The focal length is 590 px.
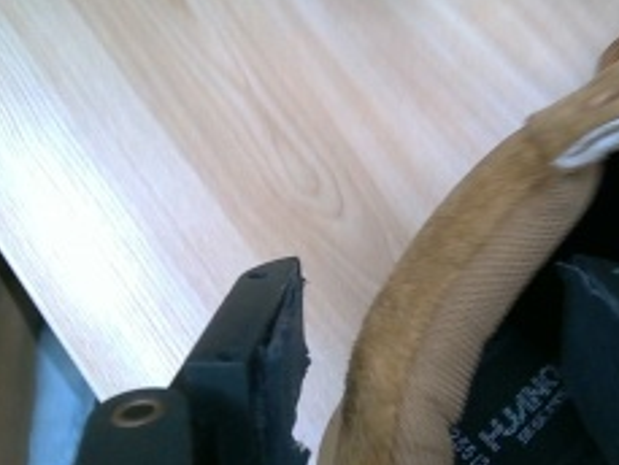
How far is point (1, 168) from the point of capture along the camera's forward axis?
262 mm

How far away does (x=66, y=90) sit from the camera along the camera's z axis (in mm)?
267

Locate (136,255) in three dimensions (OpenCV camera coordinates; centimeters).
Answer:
(-6.8, 0.9, 24.4)

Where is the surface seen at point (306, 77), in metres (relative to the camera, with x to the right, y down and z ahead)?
(0.000, -0.065, 0.252)

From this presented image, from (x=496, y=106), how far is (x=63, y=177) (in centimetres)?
18.1

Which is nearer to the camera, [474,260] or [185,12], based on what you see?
[474,260]

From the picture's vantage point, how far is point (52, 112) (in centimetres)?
26.5

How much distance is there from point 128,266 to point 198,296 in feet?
0.103

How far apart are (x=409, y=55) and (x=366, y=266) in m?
0.092

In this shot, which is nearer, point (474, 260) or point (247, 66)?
point (474, 260)

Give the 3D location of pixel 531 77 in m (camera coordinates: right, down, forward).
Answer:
(0.092, -0.065, 0.238)

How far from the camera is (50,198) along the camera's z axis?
0.256 metres

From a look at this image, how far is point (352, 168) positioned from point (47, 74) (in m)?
0.139

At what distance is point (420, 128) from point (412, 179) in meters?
0.022

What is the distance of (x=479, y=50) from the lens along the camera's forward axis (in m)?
0.244

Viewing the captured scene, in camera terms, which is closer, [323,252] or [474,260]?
[474,260]

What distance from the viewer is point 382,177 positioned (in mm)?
236

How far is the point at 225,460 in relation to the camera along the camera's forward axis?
0.072 metres

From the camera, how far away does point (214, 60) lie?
0.853ft

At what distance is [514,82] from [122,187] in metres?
0.167

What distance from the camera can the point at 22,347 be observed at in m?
0.301
